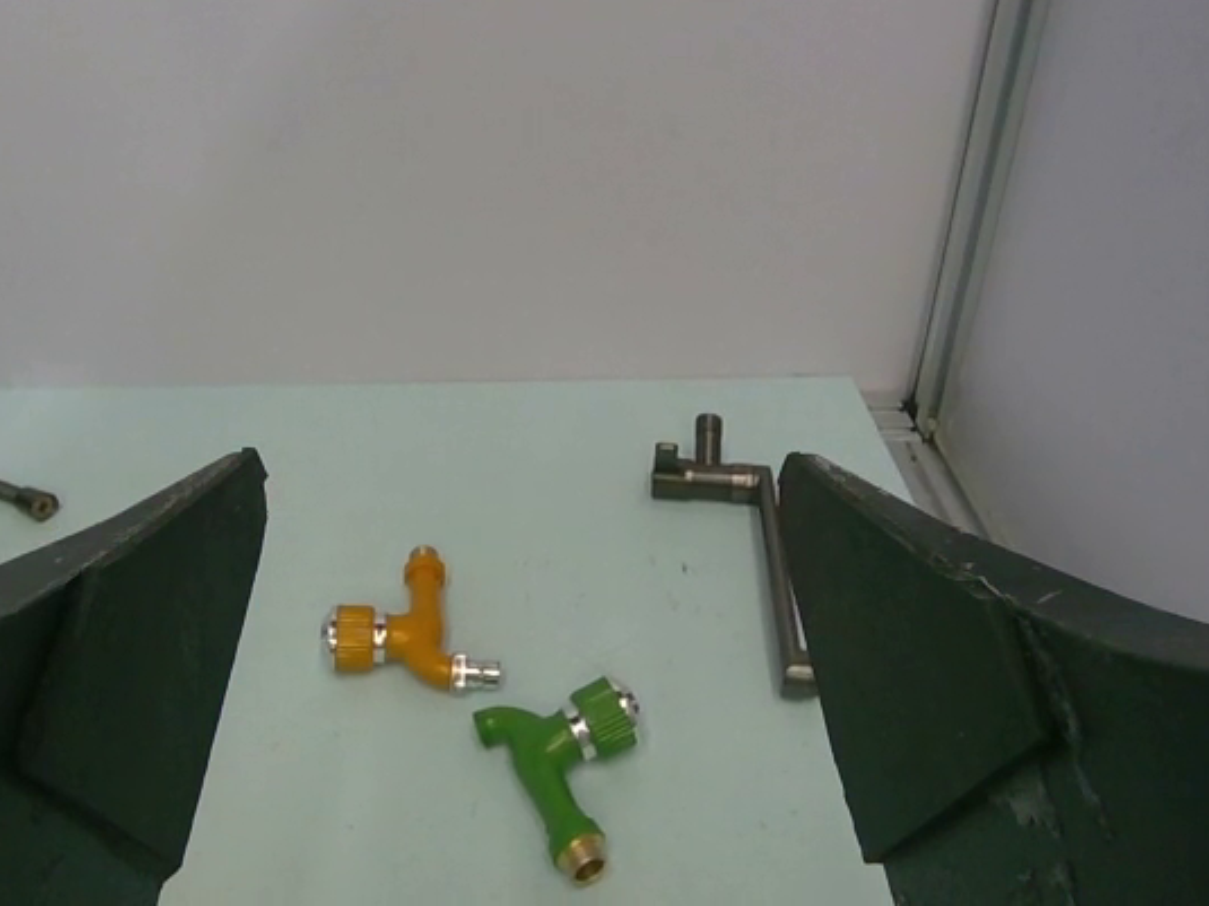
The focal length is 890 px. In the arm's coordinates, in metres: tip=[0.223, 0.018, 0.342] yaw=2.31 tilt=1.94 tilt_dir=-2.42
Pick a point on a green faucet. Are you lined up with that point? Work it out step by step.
Green faucet: at (595, 726)
Where the gripper would land, going straight down: below the picture
Error right in the picture ≈ 0.018 m
Error up in the picture ≈ 0.184 m
Picture right, in the arm's axes = (cos(yaw), sin(yaw)) = (cos(2.31), sin(2.31)) = (-0.674, 0.739)
Picture up, in the arm's axes = (-sin(yaw), cos(yaw)) = (-0.739, -0.674)
Move = error right × picture right + error up × picture up = 0.018 × (-0.674, 0.739) + 0.184 × (-0.739, -0.674) = (-0.148, -0.111) m
New position = tip + move = (0.223, 0.018) + (-0.148, -0.111) = (0.075, -0.093) m
Distance to move = √((-0.148)² + (-0.111)²) = 0.185 m
Lined up (within 0.02 m)? 0.185 ≥ 0.02, so no
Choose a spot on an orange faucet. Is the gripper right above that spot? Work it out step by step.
Orange faucet: at (364, 636)
Where the gripper would land, going straight down: below the picture
Error right in the picture ≈ -0.112 m
Error up in the picture ≈ 0.247 m
Picture right, in the arm's axes = (cos(yaw), sin(yaw)) = (cos(2.31), sin(2.31)) = (-0.674, 0.739)
Picture up, in the arm's axes = (-sin(yaw), cos(yaw)) = (-0.739, -0.674)
Move = error right × picture right + error up × picture up = -0.112 × (-0.674, 0.739) + 0.247 × (-0.739, -0.674) = (-0.107, -0.249) m
New position = tip + move = (0.223, 0.018) + (-0.107, -0.249) = (0.116, -0.231) m
Distance to move = √((-0.107)² + (-0.249)²) = 0.271 m
Lined up (within 0.02 m)? 0.271 ≥ 0.02, so no
